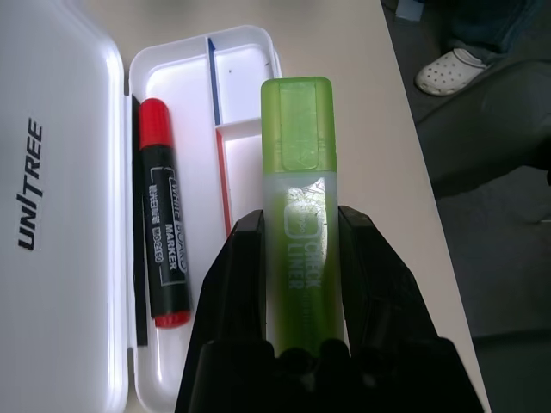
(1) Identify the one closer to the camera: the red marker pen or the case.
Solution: The case
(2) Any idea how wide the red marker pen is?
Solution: 1.8 centimeters
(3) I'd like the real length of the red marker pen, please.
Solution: 12.3 centimeters
